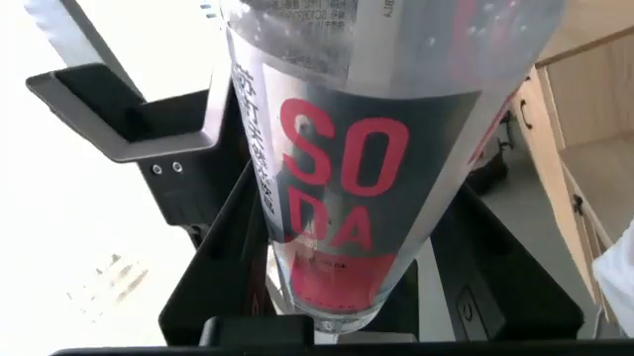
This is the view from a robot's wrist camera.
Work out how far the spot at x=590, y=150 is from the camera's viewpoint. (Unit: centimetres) 86.0 cm
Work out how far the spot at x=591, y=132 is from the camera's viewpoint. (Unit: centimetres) 84.1 cm
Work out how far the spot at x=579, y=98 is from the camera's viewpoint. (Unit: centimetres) 82.2 cm
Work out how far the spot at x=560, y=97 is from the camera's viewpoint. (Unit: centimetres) 83.7 cm
